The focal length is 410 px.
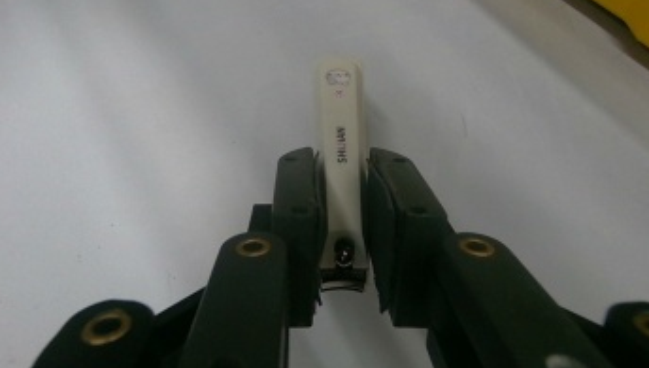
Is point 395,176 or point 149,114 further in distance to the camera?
point 149,114

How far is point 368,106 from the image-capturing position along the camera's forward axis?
0.149 m

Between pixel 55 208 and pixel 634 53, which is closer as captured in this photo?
pixel 55 208

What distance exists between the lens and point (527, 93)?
0.505 feet

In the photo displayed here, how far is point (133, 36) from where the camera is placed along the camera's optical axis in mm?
159

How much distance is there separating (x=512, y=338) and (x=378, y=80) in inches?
4.61

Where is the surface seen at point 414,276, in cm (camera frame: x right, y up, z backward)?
(1.7, -1.7, -7.8)

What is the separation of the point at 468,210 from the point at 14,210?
0.143 meters

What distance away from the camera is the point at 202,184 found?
132mm

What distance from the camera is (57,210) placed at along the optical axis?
0.409 ft

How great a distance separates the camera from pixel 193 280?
118mm

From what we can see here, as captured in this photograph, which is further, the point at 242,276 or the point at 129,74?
the point at 129,74

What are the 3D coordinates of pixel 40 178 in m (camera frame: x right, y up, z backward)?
(-0.093, 0.002, -0.129)

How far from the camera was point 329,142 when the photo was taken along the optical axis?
0.320 ft

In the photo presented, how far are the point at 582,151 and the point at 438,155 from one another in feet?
0.163

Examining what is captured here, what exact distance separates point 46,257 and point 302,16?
0.418 feet

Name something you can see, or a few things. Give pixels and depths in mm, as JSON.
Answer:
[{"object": "white nail clipper", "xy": [340, 150], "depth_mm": 97}]

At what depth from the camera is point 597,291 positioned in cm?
12.3
